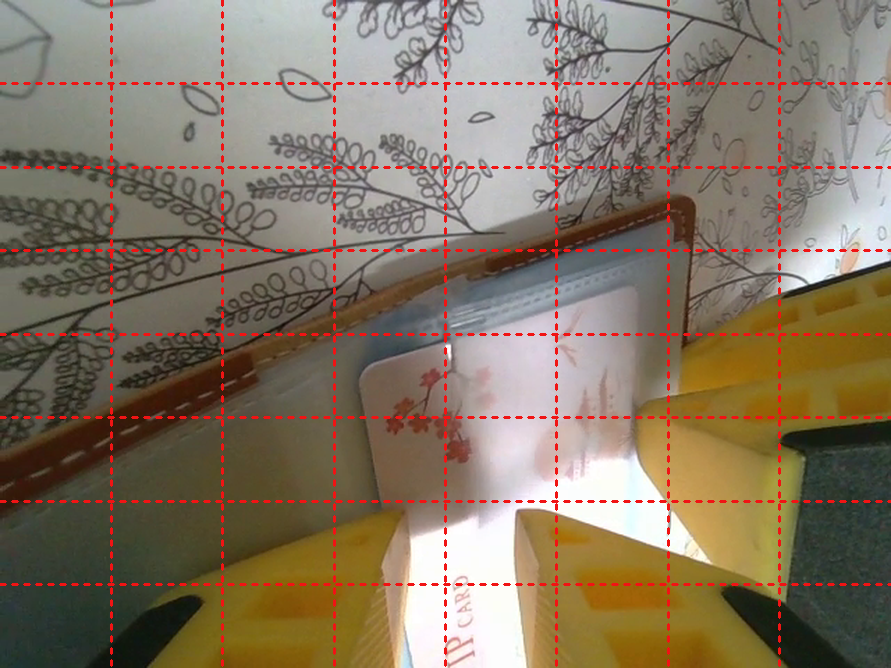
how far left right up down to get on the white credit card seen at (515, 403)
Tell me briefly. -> Roughly 1.0 centimetres to the right and 1.9 centimetres up.
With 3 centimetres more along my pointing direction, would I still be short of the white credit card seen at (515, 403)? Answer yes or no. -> no
